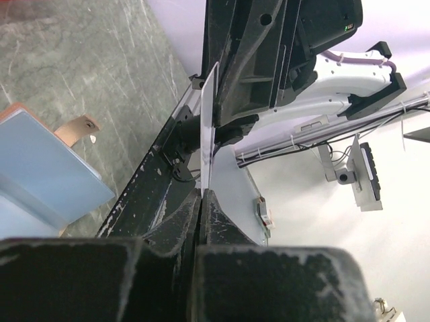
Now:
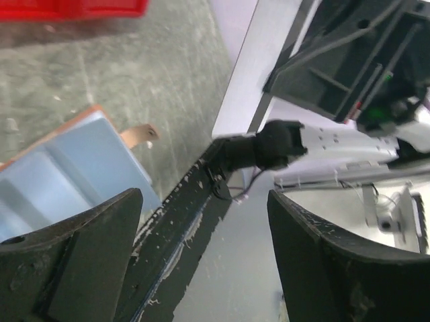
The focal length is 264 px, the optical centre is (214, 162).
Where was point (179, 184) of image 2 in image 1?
[135, 174]
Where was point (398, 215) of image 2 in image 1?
[352, 165]
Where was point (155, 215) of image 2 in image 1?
[114, 211]
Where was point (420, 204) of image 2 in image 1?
[369, 152]
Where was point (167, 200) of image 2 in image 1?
[125, 193]
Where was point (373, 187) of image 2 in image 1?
[327, 144]
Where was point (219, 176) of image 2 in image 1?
[177, 160]
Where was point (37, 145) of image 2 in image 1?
out of view
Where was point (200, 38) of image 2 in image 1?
[130, 18]
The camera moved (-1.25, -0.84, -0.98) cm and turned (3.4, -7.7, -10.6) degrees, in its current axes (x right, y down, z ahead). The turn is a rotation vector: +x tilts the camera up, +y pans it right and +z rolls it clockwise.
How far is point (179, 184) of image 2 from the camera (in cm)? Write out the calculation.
In image 1: (135, 174)
Lens distortion: small
Without the rotation = (135, 174) rotated by (-3.4, 7.7, 10.6) degrees = (170, 178)
Disparity in x = 170 - 179 = -9 px, too small to triangulate
Depth ≈ 39.3 cm
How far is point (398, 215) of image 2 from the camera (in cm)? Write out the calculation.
In image 1: (352, 165)
Lens distortion: small
Without the rotation = (352, 165) rotated by (-3.4, 7.7, 10.6) degrees = (397, 213)
Disparity in y = 213 - 215 = -2 px, too small to triangulate
Depth ≈ 72.7 cm
